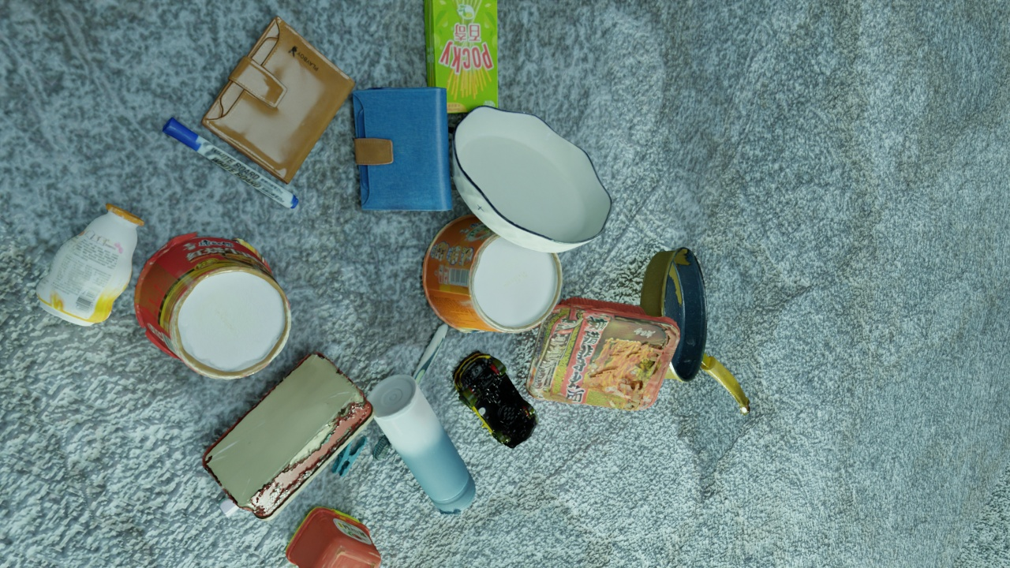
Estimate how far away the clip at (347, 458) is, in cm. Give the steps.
Edges: (365, 435), (339, 475)
Actual size parallel to the image plane ≈ 5.8 cm
Size in pixels = √((365 − 339)² + (475 − 435)²) = 48 px
Focal length ≈ 720 px
Depth = focal length × actual size ÷ size in pixels = 720 × 5.8 ÷ 48 = 87.0 cm
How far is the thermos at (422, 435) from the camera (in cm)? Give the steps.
Edges: (383, 380), (460, 511)
Actual size parallel to the image plane ≈ 18.8 cm
Size in pixels = √((460 − 383)² + (511 − 380)²) = 152 px
Depth = focal length × actual size ÷ size in pixels = 720 × 18.8 ÷ 152 = 89.1 cm
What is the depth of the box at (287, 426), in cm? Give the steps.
Edges: (222, 511), (352, 381)
Actual size parallel to the image plane ≈ 19.6 cm
Size in pixels = √((352 − 222)² + (511 − 381)²) = 184 px
Depth = focal length × actual size ÷ size in pixels = 720 × 19.6 ÷ 184 = 76.7 cm
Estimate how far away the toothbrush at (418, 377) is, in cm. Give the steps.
Edges: (444, 324), (376, 459)
Actual size parallel to the image plane ≈ 18.9 cm
Size in pixels = √((444 − 376)² + (459 − 324)²) = 151 px
Depth = focal length × actual size ÷ size in pixels = 720 × 18.9 ÷ 151 = 90.1 cm
